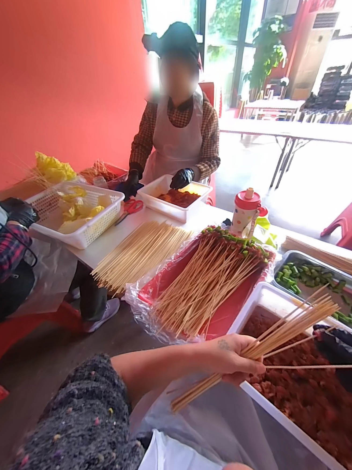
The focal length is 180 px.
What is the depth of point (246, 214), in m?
0.584
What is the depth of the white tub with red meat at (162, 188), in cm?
90.9
